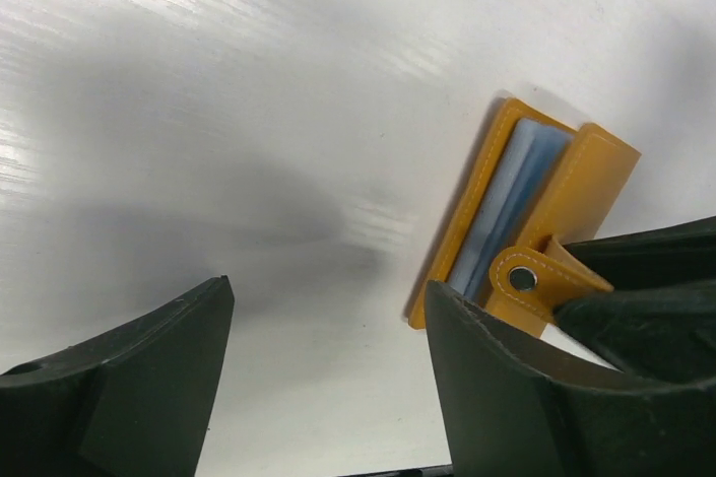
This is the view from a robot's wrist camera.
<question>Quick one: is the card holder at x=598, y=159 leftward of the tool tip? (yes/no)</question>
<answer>No</answer>
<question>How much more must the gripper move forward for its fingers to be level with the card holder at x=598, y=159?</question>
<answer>0.043 metres ahead.</answer>
